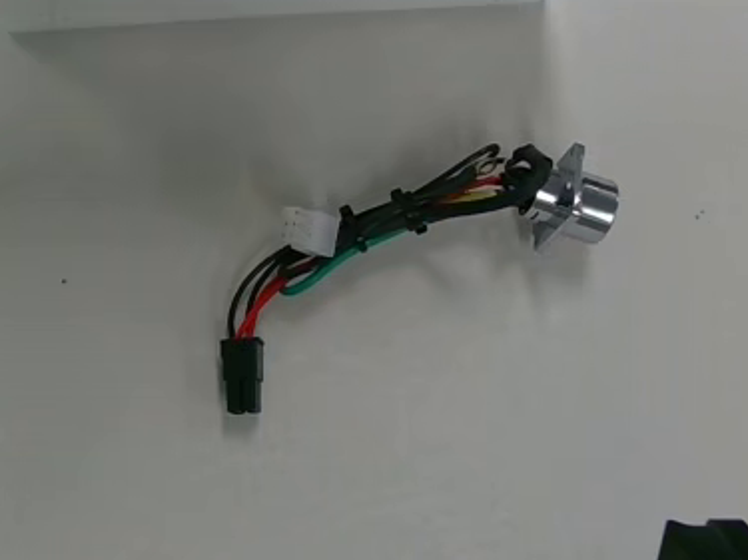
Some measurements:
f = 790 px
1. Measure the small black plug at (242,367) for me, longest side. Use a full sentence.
The length of the small black plug at (242,367) is about 25 millimetres.
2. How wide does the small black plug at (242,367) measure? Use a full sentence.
Edge to edge, the small black plug at (242,367) spans 14 millimetres.
